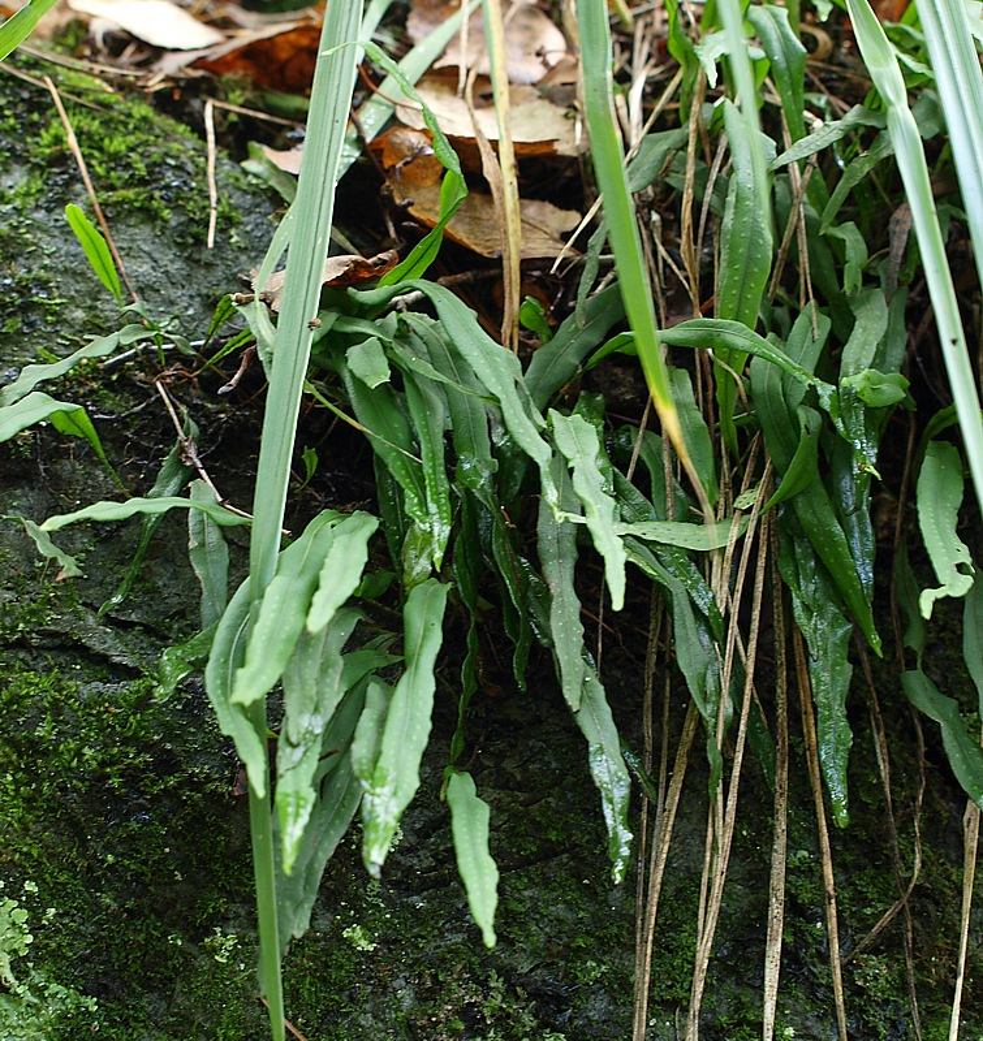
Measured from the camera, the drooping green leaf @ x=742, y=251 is 41.7 centimetres away.
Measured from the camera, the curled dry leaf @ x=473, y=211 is 49.4 centimetres away.
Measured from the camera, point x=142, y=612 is 43.7 centimetres away.
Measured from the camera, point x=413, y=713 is 35.7 centimetres away.
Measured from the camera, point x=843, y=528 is 42.5 centimetres away.
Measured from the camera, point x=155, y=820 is 41.0 centimetres away.
